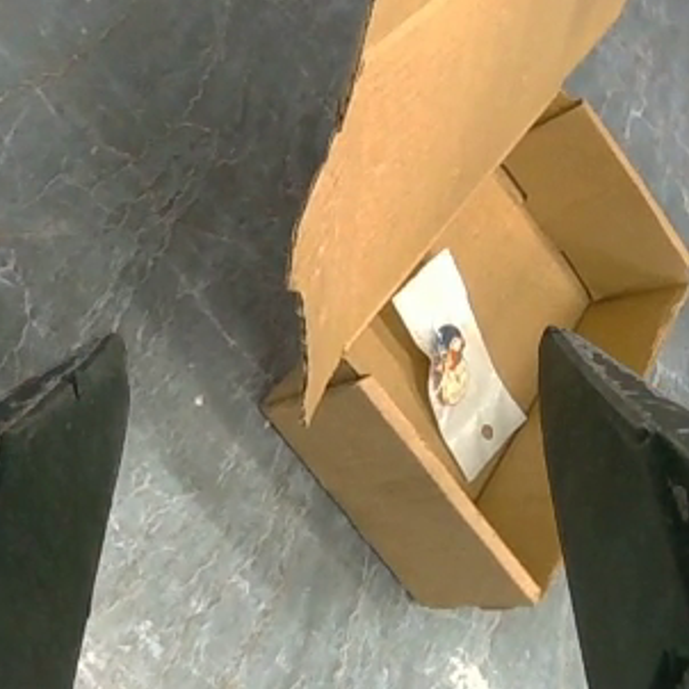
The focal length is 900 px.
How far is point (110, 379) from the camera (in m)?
0.137
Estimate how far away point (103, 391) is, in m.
0.132
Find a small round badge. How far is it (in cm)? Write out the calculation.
Pixel: (448, 350)
Endpoints: (450, 325), (450, 404)
Span in the image = 404 - 325 = 79 px
True span ≈ 3.0 cm
Distance = focal length * true span / span in the image = 900 * 3.0 / 79 = 34.2 cm
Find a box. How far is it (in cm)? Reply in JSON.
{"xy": [461, 151], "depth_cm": 27.7}
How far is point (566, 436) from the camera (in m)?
0.129
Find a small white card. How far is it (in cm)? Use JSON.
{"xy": [473, 407], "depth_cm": 34.4}
